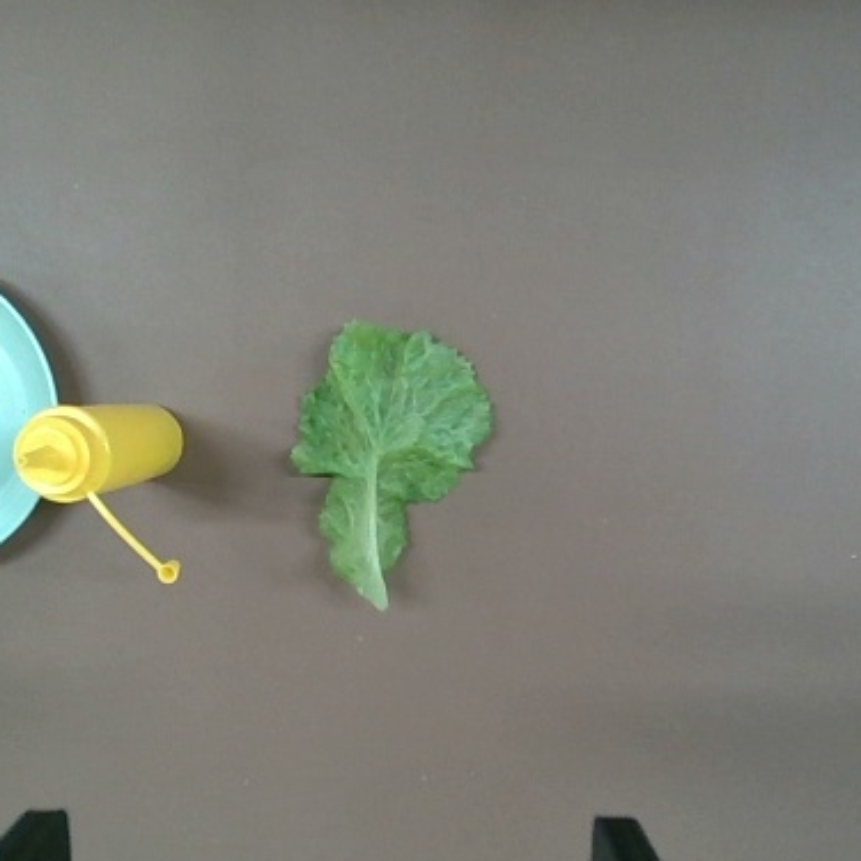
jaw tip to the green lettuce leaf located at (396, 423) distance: 39.9 cm
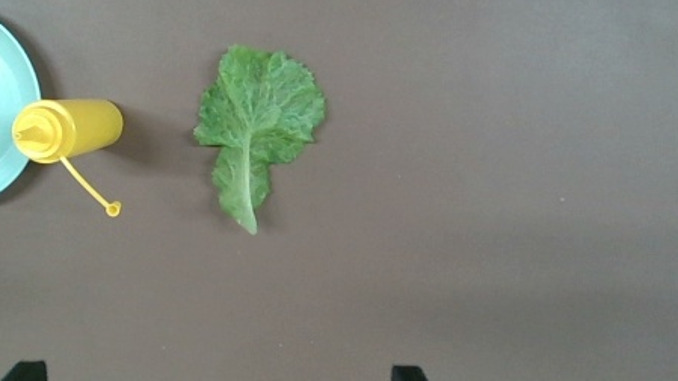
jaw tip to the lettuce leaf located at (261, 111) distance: 40.1 cm
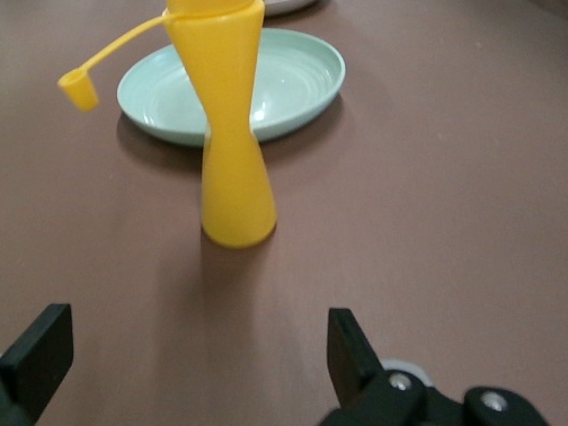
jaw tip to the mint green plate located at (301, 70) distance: 29.0 cm
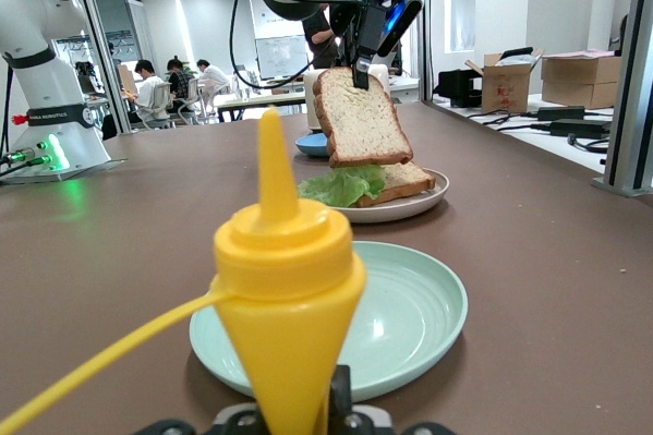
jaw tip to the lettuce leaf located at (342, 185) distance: 39.1 cm
